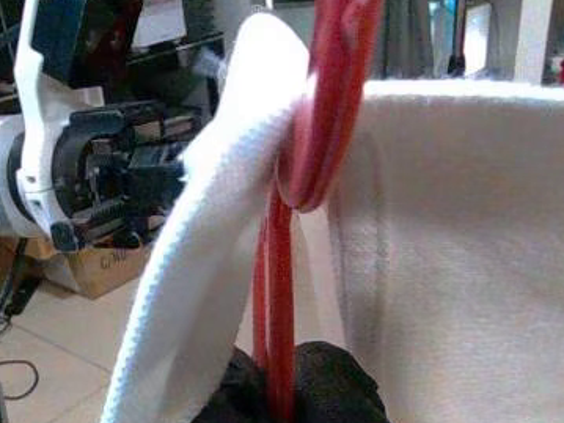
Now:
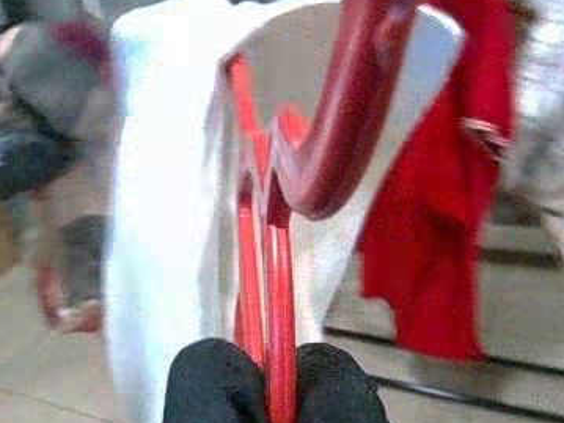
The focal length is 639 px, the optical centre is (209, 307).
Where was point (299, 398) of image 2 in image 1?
on the gripper
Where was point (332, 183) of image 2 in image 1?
on the gripper
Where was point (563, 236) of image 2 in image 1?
out of view
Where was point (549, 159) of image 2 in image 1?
out of view
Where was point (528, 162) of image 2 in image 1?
out of view
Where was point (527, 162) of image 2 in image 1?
out of view
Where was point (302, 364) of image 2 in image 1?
on the gripper
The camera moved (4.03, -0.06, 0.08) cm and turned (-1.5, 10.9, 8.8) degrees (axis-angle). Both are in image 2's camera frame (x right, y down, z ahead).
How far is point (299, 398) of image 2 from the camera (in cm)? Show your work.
Match in image 1: it moves with the camera, so can't triangulate
Estimated depth ≈ 8.0 cm
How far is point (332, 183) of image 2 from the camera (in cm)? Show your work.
Match in image 1: it moves with the camera, so can't triangulate
Estimated depth ≈ 6.4 cm
